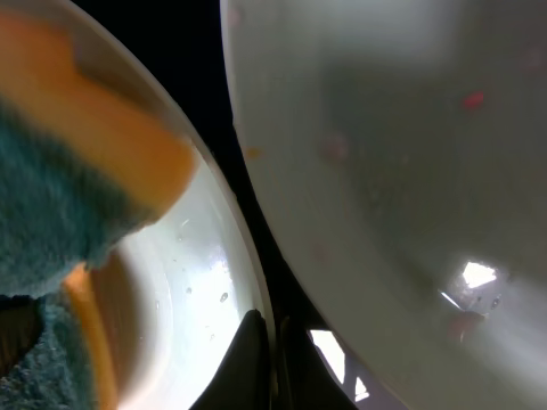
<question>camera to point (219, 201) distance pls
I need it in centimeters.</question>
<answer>about 9.5 centimeters</answer>
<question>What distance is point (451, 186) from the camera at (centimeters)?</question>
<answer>about 8.1 centimeters</answer>
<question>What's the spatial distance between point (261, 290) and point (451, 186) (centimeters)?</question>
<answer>about 5.1 centimeters</answer>
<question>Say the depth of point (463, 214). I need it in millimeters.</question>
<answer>about 82 millimeters</answer>
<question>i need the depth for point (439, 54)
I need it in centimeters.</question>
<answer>about 7.7 centimeters</answer>
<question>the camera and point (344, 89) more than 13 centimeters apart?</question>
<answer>no</answer>
